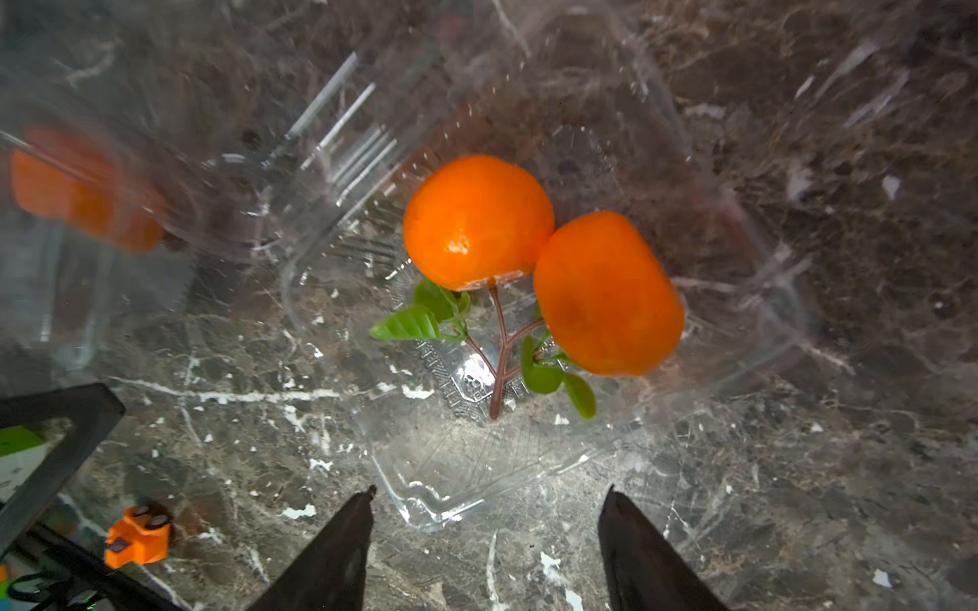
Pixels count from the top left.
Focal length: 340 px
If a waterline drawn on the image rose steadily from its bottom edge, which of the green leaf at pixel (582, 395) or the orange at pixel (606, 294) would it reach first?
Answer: the green leaf
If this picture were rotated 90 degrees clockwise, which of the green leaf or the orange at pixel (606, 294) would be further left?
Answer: the green leaf
